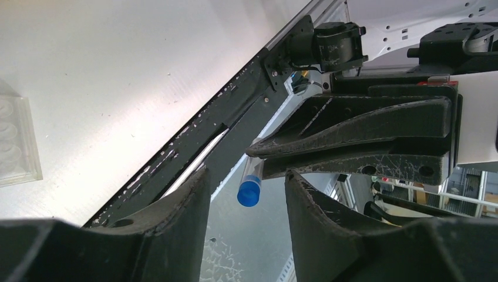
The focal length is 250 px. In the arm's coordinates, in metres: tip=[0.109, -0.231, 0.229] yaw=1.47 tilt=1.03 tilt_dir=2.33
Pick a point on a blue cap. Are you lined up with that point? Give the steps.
Blue cap: pixel (248, 195)
Spot straight below the gripper: (245, 171)
Error right in the image ≈ -0.007 m
Error up in the image ≈ -0.011 m
Image right, in the arm's axes = (cos(yaw), sin(yaw)) = (cos(1.47), sin(1.47)) = (0.101, 0.995)
Image up, in the arm's axes = (-sin(yaw), cos(yaw)) = (-0.995, 0.101)
Move = error right × image right + error up × image up = -0.007 × (0.101, 0.995) + (-0.011) × (-0.995, 0.101) = (0.010, -0.008) m
Goal = tip + move = (0.109, -0.231) + (0.010, -0.008) = (0.119, -0.239) m
Length of the move = √(0.010² + (-0.008)²) = 0.013 m
Lined up (within 0.02 m)? 0.013 < 0.02, so yes
